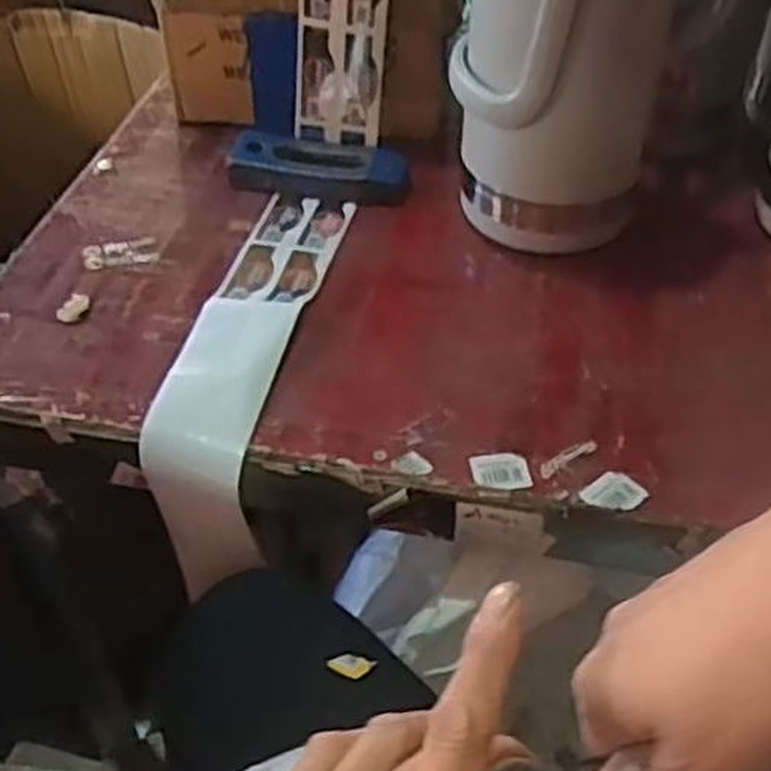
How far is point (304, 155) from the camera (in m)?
0.680
